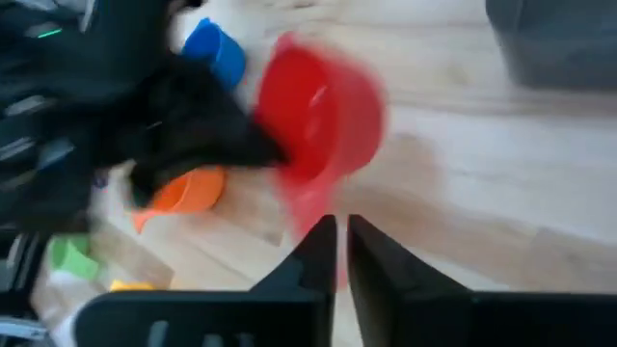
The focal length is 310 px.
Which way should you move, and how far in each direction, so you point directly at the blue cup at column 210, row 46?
139 mm to the left, 70 mm up
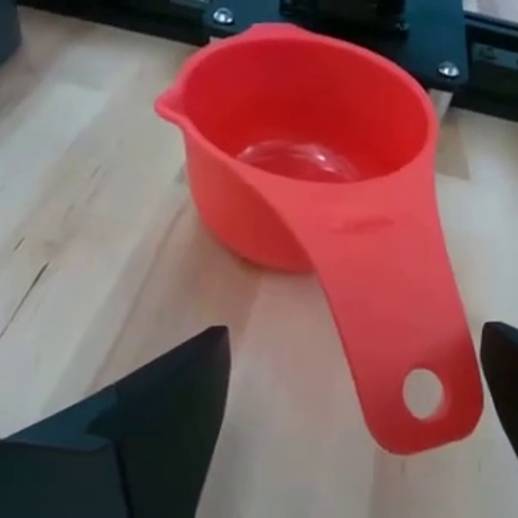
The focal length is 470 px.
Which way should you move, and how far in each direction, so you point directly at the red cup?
22 mm to the left, 58 mm up
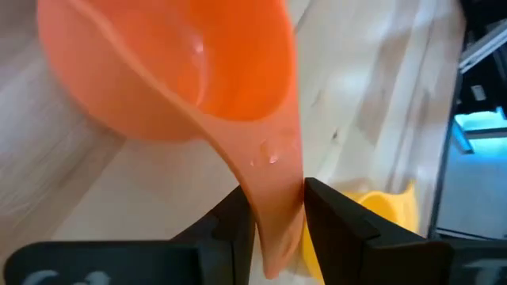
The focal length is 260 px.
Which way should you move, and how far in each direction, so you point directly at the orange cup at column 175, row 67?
50 mm to the left, 48 mm up
